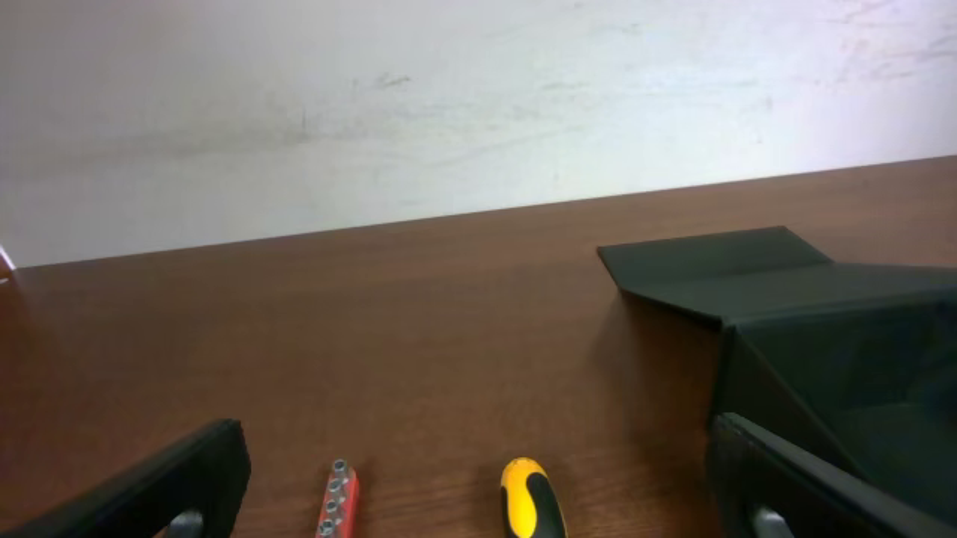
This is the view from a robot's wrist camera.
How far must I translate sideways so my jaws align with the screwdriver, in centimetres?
right by 2.5 cm
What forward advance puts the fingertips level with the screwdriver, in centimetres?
9.4 cm
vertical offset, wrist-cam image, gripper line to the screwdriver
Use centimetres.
down by 13.6 cm
